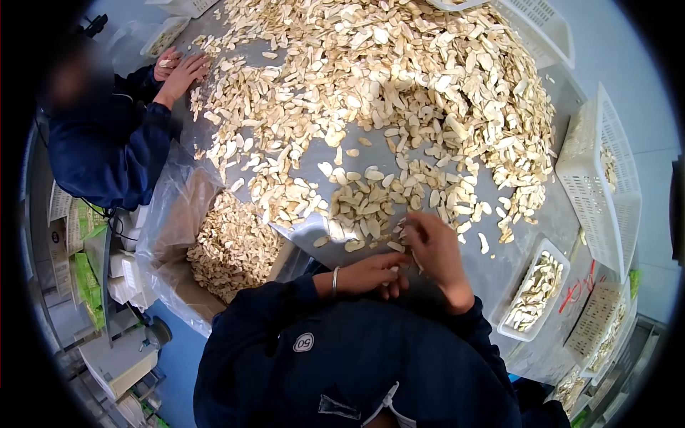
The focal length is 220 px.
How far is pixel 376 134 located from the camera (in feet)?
1.353

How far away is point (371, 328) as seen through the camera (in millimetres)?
236

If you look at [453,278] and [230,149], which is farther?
[230,149]

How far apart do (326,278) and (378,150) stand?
256 millimetres

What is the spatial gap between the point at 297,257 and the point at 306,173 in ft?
0.763

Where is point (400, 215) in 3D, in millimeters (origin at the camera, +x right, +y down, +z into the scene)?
(88, 8, 410)

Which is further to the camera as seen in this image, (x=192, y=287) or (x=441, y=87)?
(x=192, y=287)

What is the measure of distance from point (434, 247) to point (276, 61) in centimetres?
53.9

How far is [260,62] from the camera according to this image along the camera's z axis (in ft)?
1.372

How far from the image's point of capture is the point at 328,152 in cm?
40.8

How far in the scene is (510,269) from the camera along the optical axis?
42.1cm

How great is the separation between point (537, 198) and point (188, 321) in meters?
1.048

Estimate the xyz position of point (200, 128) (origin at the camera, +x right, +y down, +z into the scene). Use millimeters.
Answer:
(-378, -203, 408)

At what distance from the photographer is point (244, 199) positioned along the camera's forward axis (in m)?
0.413

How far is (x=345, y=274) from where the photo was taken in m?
0.347

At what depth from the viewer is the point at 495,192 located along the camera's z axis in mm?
417

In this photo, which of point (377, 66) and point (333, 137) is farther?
point (333, 137)

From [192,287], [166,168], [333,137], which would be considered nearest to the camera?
[333,137]

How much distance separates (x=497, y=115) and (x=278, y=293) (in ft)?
1.760

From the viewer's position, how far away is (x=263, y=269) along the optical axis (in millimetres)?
743

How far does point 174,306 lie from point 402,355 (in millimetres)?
705

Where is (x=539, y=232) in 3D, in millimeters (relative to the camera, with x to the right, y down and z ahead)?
(489, 54, 420)

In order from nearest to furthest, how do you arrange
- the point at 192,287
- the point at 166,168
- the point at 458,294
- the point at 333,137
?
the point at 458,294 → the point at 333,137 → the point at 166,168 → the point at 192,287
